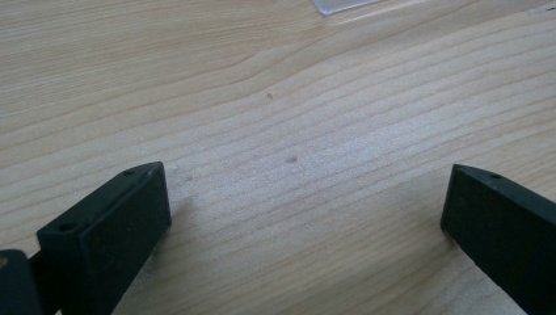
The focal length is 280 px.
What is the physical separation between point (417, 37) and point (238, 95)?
0.303ft

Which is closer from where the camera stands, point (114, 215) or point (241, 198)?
point (114, 215)

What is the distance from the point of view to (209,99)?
120 millimetres

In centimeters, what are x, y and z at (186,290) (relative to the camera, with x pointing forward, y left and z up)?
(8.8, 2.9, -4.1)

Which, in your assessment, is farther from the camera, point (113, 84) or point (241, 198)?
point (113, 84)

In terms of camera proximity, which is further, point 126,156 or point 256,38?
point 256,38

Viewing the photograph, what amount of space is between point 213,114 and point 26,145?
73 mm

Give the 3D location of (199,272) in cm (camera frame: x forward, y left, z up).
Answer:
(9.0, 2.5, -3.6)

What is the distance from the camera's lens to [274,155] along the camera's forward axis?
10.8 centimetres

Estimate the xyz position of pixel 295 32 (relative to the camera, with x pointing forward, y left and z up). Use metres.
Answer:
(0.138, -0.008, 0.062)

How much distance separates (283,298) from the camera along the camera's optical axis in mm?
87

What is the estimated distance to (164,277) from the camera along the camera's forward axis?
0.292 feet

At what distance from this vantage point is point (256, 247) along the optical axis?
3.68 inches

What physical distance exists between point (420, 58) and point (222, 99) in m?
0.093

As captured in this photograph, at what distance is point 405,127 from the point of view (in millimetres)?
114

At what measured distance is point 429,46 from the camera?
5.29 inches

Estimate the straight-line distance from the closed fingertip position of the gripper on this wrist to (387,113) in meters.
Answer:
0.044

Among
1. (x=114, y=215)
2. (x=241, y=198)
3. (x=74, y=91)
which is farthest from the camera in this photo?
(x=74, y=91)

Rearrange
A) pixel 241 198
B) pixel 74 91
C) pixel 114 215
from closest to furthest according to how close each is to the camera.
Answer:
pixel 114 215, pixel 241 198, pixel 74 91

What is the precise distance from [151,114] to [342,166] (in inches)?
3.15

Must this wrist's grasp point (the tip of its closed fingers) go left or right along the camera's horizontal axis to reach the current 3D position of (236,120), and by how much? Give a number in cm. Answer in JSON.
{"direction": "left", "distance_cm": 2.7}

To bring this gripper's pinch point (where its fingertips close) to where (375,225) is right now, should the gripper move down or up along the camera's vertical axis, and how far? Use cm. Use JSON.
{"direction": "down", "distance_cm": 1.7}

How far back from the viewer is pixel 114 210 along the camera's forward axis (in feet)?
0.199

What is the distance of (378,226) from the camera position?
0.317 feet

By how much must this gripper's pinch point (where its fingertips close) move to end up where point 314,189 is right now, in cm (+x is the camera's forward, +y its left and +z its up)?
(-1.0, -0.3, -0.6)

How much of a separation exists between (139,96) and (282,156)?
67 mm

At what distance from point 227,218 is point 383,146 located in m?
0.065
